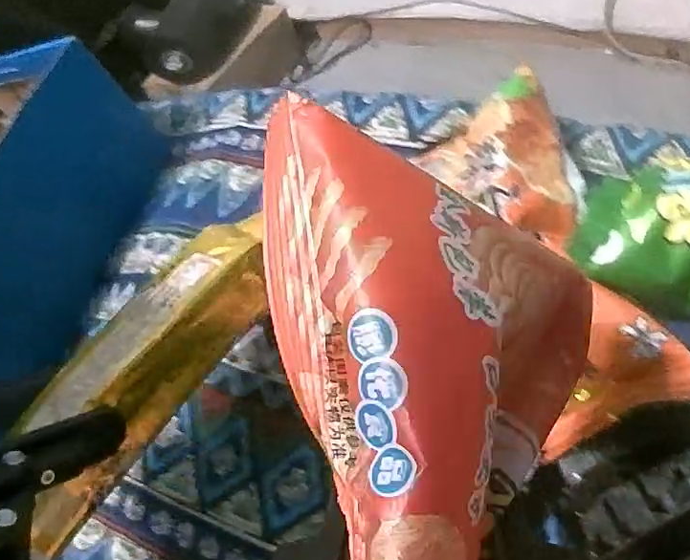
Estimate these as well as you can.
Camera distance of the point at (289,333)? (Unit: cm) 10.4 centimeters
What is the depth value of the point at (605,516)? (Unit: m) 0.162 meters
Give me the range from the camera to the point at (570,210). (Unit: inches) 8.6 inches
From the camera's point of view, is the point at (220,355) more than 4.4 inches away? Yes
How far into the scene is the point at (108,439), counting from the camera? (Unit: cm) 18.3 centimeters
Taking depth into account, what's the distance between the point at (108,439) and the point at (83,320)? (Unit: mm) 178 millimeters
